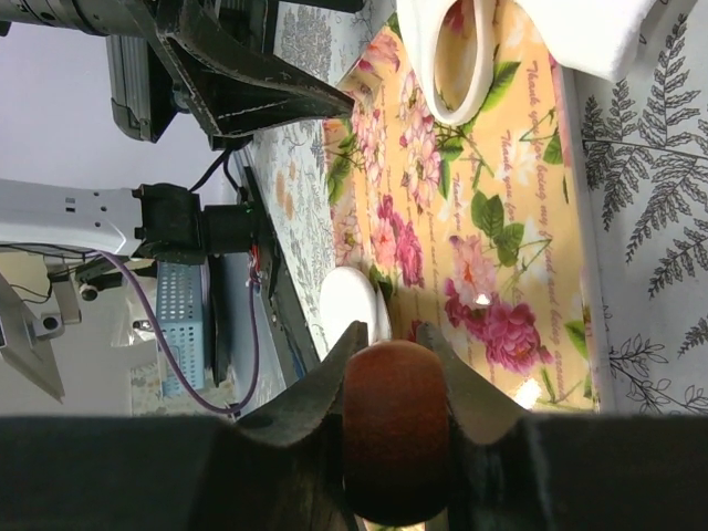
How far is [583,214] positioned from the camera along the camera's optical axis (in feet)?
0.478

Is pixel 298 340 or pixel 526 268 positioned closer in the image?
pixel 526 268

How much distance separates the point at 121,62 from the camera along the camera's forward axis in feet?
1.832

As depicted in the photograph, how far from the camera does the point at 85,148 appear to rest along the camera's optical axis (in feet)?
2.698

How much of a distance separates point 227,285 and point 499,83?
821 millimetres

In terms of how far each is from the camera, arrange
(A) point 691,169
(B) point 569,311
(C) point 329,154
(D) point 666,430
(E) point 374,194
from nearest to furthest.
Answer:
(D) point 666,430 → (A) point 691,169 → (B) point 569,311 → (E) point 374,194 → (C) point 329,154

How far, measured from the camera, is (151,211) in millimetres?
545

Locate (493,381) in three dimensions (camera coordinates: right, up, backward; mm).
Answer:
(59, -49, -197)

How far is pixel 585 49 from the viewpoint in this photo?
12.6 centimetres

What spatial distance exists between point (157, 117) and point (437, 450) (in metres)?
0.627

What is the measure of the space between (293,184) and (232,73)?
10.00 inches

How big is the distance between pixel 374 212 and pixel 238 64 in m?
0.116

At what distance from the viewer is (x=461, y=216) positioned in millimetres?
212

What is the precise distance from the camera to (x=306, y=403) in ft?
0.313

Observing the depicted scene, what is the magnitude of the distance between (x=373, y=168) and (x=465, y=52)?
118 mm

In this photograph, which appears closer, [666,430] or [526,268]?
[666,430]

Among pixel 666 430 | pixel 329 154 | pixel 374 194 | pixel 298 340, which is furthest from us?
pixel 298 340

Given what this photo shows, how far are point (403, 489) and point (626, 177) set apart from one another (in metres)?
0.112

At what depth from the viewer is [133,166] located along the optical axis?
0.871 m

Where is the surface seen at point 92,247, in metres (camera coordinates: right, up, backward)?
(-0.273, 0.019, -0.526)

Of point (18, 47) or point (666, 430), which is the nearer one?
point (666, 430)

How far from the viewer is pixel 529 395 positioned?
17.9cm

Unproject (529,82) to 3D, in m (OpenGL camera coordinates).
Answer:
(0.064, 0.067, -0.170)
